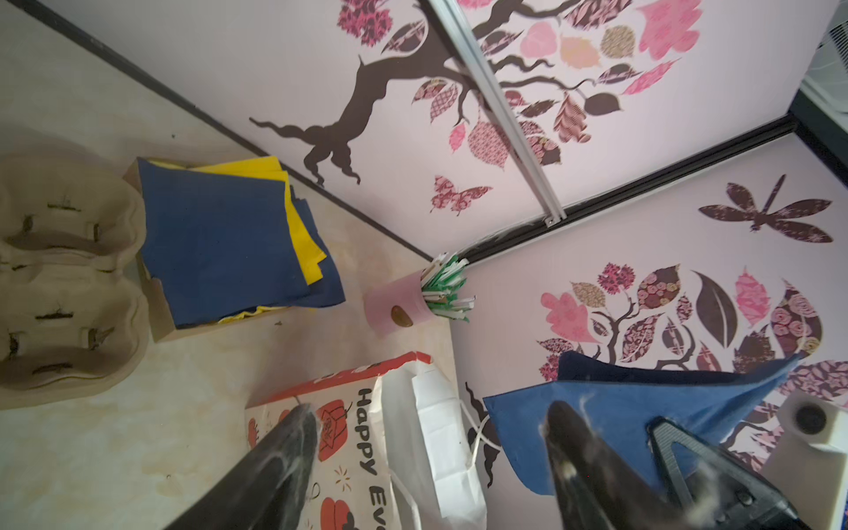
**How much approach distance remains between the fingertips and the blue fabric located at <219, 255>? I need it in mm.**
300 mm

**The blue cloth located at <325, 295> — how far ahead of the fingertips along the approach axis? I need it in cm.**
34.7 cm

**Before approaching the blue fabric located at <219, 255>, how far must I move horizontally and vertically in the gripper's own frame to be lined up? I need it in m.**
left 0.281 m, then down 0.096 m

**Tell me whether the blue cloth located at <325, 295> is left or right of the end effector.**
left

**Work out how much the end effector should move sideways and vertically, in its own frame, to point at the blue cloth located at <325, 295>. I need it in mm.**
left 165 mm, then down 189 mm

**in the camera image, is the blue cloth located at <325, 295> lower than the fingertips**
no

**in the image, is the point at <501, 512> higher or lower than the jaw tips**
lower

